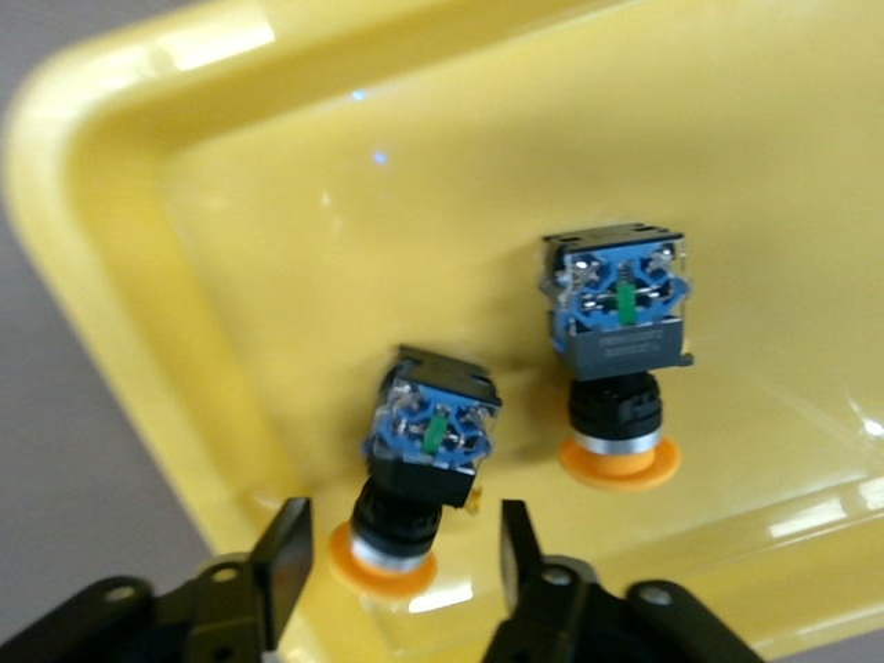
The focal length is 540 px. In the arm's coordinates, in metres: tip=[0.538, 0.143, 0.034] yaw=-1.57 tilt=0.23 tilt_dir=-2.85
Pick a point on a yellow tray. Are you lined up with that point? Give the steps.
Yellow tray: at (268, 192)
Going straight down, the gripper lands at: (410, 520)
Offset right in the picture ≈ -0.038 m
Offset up in the picture ≈ 0.098 m
Picture right, in the arm's axes = (cos(yaw), sin(yaw)) = (cos(-1.57), sin(-1.57)) = (0.001, -1.000)
Picture up, in the arm's axes = (-sin(yaw), cos(yaw)) = (1.000, 0.001)
Move = offset right × picture right + offset up × picture up = -0.038 × (0.001, -1.000) + 0.098 × (1.000, 0.001) = (0.098, 0.038) m
Goal = tip + move = (0.538, 0.143) + (0.098, 0.038) = (0.636, 0.181) m
Distance to move = √(0.098² + 0.038²) = 0.105 m
Lined up (within 0.02 m)? 0.105 ≥ 0.02, so no
